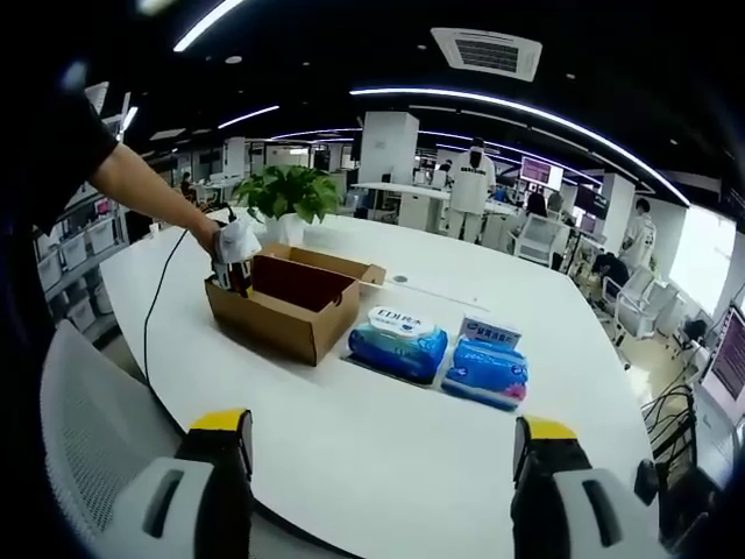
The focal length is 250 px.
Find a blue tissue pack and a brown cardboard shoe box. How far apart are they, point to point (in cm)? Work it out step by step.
Blue tissue pack: pixel (399, 344), depth: about 36.2 cm
Brown cardboard shoe box: pixel (300, 305), depth: about 51.7 cm
Gap in the image plane: about 21.2 cm
Depth gap = 51.7 - 36.2 = 15.5 cm
Total distance = sqrt(gap in the image plane^2 + depth gap^2) = sqrt(21.2^2 + 15.5^2) = 26.3 cm
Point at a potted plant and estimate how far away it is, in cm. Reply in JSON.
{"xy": [293, 195], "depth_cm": 71.1}
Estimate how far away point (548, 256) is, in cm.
221.9
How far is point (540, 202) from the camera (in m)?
2.168
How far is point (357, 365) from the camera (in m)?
0.389
